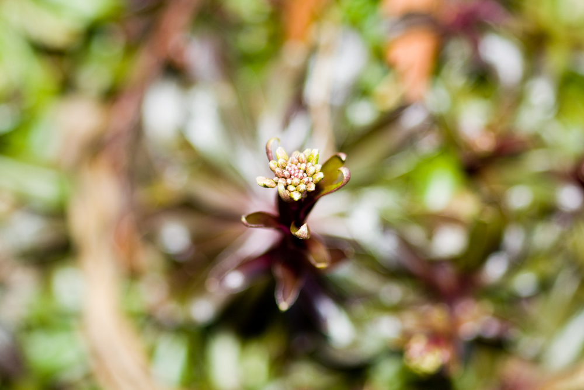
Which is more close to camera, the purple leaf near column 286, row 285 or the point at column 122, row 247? the purple leaf near column 286, row 285
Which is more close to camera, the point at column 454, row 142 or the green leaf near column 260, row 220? the green leaf near column 260, row 220
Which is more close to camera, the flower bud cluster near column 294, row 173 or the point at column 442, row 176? the flower bud cluster near column 294, row 173
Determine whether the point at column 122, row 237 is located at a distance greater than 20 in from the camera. no
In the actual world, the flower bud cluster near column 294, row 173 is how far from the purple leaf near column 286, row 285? 2.6 cm
